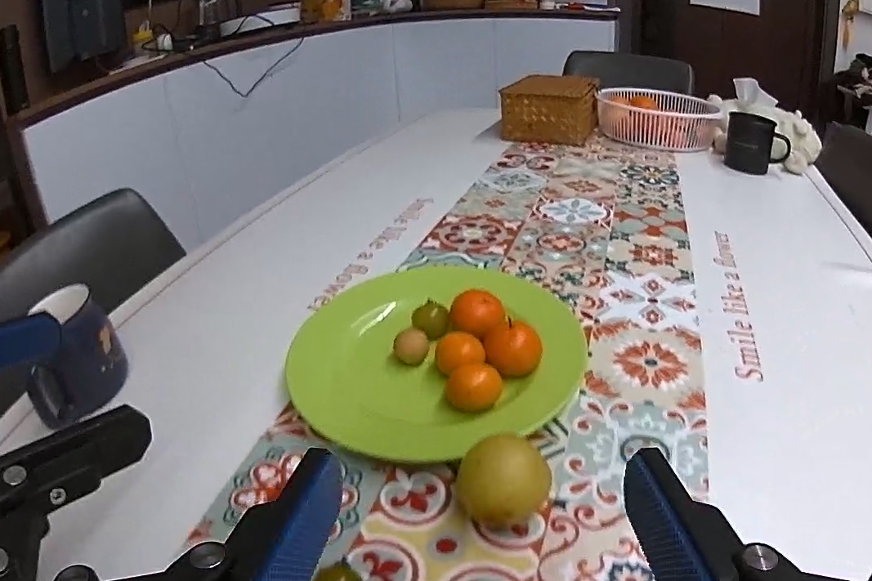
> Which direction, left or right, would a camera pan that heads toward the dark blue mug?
Left
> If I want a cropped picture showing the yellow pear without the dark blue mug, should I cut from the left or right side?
Left
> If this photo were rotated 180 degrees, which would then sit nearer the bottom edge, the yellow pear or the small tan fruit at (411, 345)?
The small tan fruit
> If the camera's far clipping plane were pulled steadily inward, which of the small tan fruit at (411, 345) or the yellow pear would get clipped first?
The small tan fruit
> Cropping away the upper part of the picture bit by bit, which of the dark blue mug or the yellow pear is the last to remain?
The yellow pear
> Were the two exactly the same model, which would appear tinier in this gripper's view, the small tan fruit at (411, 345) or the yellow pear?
The small tan fruit
